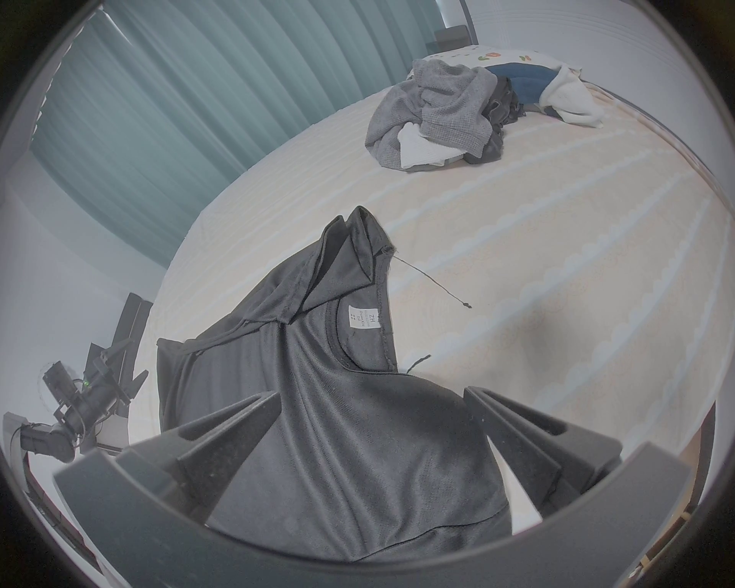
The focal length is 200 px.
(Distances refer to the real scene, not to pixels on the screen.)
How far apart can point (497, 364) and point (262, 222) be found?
488 mm

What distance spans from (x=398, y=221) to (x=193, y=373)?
1.368 feet

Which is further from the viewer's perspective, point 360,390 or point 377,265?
point 377,265

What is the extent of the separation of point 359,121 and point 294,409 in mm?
764

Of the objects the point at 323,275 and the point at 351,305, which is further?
the point at 323,275

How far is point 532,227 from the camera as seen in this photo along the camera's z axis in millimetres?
158

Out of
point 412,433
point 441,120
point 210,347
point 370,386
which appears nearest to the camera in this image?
point 412,433

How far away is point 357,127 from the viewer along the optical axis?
1.610 ft

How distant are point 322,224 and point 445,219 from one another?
0.180m

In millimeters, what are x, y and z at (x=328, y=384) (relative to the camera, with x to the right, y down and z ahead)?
(-34, 81, 167)

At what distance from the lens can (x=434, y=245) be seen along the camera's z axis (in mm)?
196

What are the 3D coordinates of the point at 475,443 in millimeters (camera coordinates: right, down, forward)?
(70, 96, 98)

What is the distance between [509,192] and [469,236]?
8.8 centimetres

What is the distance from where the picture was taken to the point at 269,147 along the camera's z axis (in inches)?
43.41

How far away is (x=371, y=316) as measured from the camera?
0.608ft

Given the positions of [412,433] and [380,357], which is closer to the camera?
[412,433]

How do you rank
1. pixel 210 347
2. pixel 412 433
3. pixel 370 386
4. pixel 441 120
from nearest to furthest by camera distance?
1. pixel 412 433
2. pixel 370 386
3. pixel 441 120
4. pixel 210 347

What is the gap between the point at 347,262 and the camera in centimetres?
21.3

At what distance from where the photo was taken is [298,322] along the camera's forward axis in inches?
8.31

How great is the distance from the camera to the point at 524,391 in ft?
0.362

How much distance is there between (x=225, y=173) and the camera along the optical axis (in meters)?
1.157

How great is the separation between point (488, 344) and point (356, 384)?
111 millimetres

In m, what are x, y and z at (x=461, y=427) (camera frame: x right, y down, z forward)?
(0.063, 0.087, 0.107)
